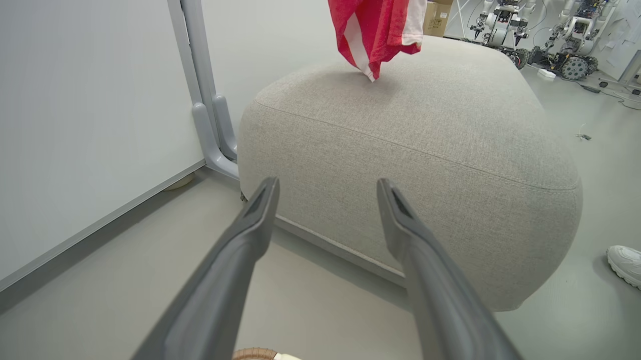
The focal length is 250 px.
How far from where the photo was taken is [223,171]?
69.6 centimetres

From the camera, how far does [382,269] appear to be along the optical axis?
0.445 metres

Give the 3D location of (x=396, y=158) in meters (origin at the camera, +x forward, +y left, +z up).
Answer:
(0.340, -0.104, 0.044)

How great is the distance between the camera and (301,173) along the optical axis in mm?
411

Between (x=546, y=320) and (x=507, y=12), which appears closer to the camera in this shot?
(x=546, y=320)

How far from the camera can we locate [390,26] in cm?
34.6

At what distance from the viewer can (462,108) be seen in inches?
14.71

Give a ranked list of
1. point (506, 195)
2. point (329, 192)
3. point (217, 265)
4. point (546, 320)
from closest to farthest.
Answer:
point (217, 265)
point (506, 195)
point (329, 192)
point (546, 320)

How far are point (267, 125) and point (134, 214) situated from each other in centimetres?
50.2

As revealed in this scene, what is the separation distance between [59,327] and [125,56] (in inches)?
21.12

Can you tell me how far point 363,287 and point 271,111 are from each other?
1.331ft

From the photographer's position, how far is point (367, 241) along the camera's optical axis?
0.417 metres

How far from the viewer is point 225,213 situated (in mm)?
669

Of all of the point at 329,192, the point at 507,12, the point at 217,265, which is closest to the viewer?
the point at 217,265

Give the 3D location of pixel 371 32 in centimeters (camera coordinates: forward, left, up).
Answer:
(37.2, -7.7, 24.6)

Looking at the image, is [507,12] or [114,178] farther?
[507,12]

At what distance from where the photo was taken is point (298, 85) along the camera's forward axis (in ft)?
1.440

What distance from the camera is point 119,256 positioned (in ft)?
1.778

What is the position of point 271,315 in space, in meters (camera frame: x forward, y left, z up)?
(0.472, 0.099, -0.246)

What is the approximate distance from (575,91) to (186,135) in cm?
251.3

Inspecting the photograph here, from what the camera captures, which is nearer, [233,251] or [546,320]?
[233,251]

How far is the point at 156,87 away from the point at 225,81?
0.201 meters

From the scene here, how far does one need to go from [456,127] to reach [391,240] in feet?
1.019
